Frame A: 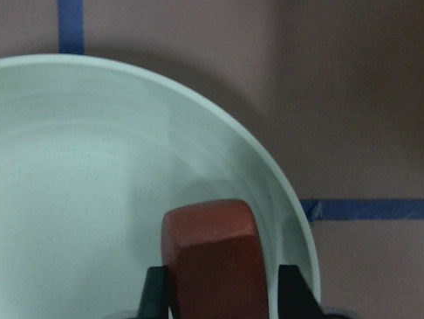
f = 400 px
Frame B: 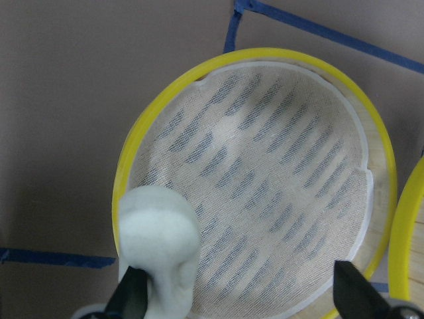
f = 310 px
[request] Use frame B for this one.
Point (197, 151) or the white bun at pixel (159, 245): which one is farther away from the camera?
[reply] Point (197, 151) is farther.
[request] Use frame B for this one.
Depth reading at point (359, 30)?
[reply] It's 295 millimeters away.
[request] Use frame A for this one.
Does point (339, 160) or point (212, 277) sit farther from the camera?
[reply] Point (339, 160) is more distant.
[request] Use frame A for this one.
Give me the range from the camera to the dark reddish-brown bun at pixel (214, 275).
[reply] The camera is 139 millimeters from the dark reddish-brown bun at pixel (214, 275).
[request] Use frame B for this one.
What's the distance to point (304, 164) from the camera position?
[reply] The depth is 266 millimeters.
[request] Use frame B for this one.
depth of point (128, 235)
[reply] Roughly 154 millimeters from the viewpoint.
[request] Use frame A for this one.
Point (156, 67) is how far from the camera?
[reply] Looks like 165 millimeters.
